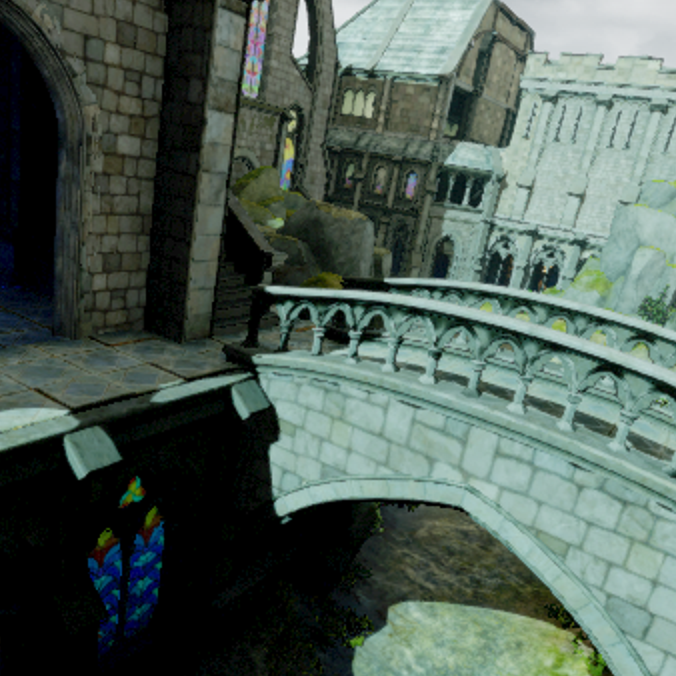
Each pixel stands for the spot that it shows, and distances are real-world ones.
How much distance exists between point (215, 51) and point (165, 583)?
9.34 meters

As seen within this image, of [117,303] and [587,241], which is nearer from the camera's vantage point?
[117,303]

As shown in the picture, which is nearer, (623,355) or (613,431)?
(623,355)

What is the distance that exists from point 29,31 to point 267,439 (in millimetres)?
7242

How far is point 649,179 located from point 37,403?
42425 millimetres

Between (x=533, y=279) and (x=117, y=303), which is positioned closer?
(x=117, y=303)

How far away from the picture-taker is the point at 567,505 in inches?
341

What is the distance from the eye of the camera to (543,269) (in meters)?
48.9

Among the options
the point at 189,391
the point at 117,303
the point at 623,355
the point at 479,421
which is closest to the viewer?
the point at 623,355

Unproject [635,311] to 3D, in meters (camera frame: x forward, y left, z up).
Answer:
(40.63, -18.03, 1.51)

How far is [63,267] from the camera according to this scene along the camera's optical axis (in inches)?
420

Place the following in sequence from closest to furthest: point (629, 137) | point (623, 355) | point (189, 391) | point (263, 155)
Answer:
point (623, 355), point (189, 391), point (263, 155), point (629, 137)

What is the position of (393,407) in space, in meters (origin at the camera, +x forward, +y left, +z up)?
(9.84, -0.82, -1.08)

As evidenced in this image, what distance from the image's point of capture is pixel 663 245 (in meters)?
40.4

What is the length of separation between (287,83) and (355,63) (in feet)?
41.6

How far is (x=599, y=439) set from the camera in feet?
28.4

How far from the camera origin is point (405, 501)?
10.00 m

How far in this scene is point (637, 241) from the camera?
40855 millimetres

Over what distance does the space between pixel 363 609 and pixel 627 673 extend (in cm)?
731

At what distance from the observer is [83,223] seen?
10552 mm

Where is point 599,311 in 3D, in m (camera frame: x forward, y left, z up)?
(11.18, -4.37, 0.42)

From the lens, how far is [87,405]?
27.7 feet

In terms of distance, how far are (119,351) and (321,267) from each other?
8897 mm
